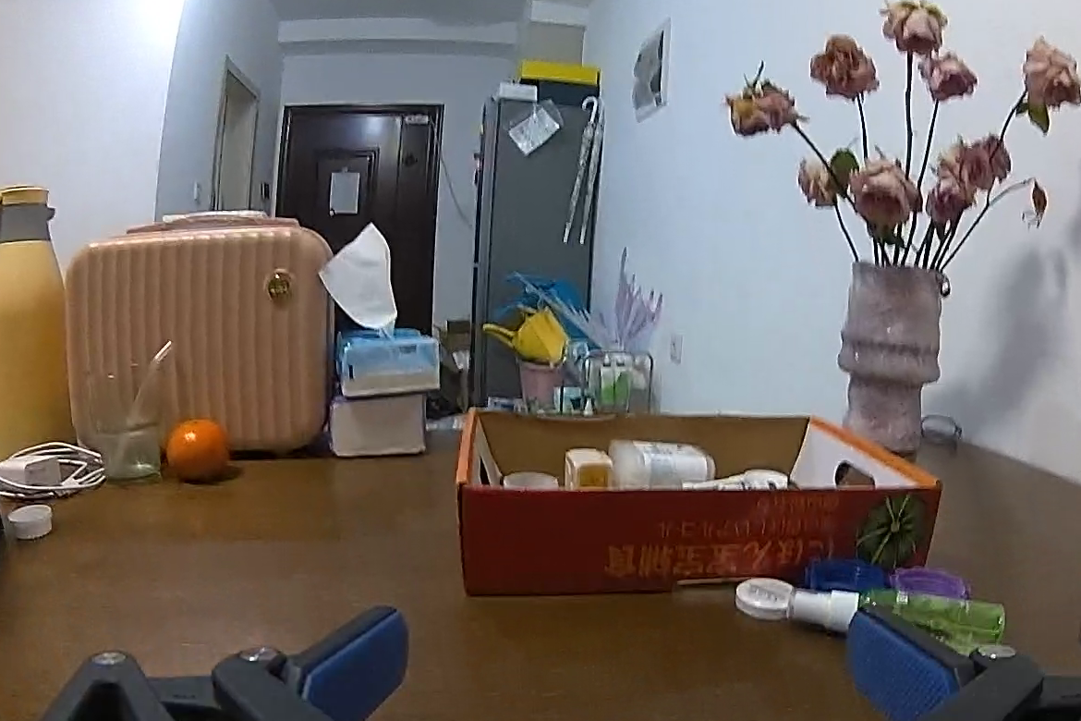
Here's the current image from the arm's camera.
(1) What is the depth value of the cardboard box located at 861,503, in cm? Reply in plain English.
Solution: The camera's distance to the cardboard box located at 861,503 comes out to 43.5 centimetres.
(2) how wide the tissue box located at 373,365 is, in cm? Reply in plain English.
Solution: To grasp the tissue box located at 373,365, the gripper must open about 6.0 centimetres.
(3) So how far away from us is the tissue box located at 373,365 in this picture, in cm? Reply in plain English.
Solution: The z-distance from the camera to the tissue box located at 373,365 is 65.5 centimetres.
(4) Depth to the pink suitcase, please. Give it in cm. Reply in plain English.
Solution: The range from the camera to the pink suitcase is 59.0 centimetres.
